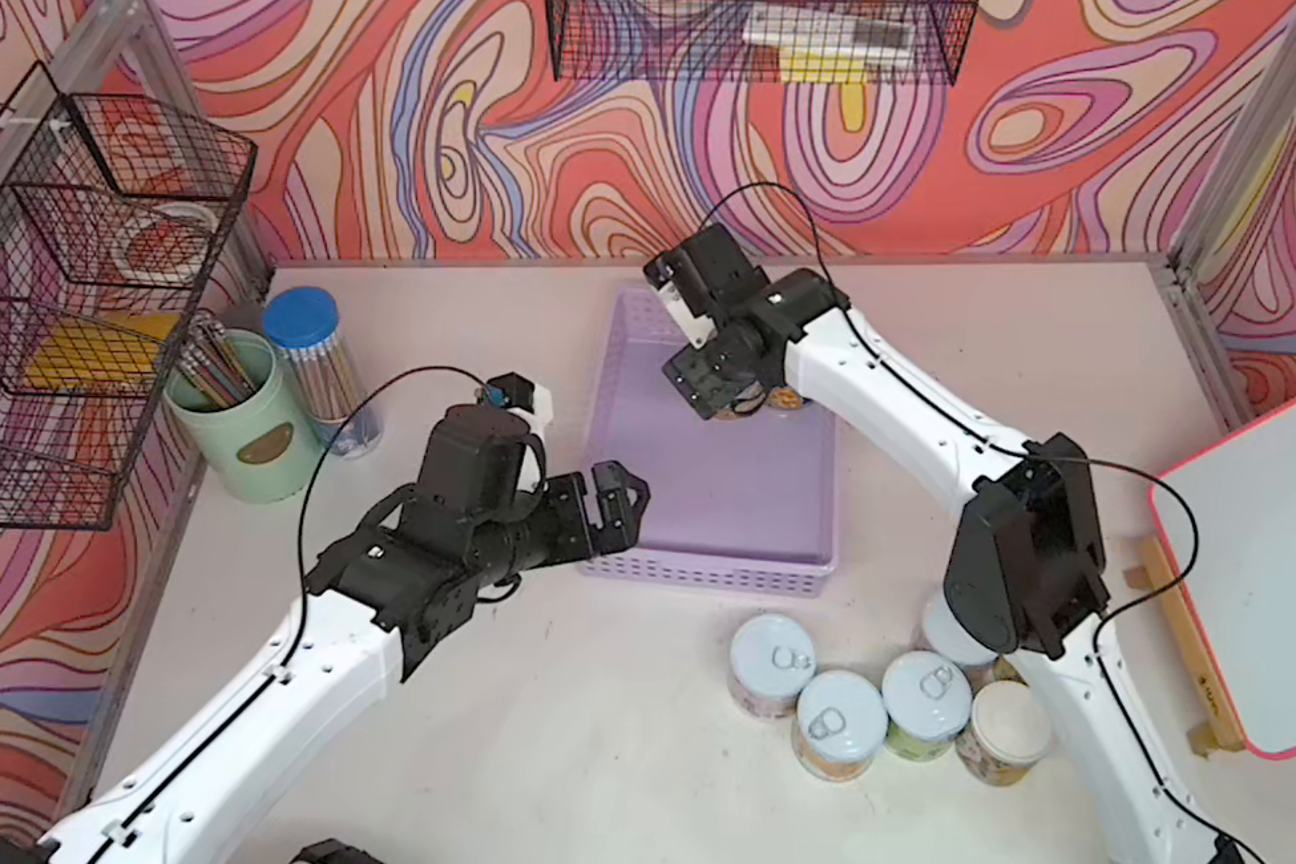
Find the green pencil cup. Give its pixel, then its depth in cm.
(226, 391), 93.4 cm
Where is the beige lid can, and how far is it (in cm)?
(1010, 726), 79.8 cm
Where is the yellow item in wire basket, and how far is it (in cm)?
(75, 354), 72.8 cm
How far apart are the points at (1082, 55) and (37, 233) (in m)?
1.007
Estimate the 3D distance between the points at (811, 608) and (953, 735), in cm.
17.4
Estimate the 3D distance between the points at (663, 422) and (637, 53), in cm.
40.4
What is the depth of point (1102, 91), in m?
1.087
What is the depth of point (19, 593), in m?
0.833
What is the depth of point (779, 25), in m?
0.905
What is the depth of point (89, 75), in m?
0.863
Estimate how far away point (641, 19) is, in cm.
101.7
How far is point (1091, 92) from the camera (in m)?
1.088
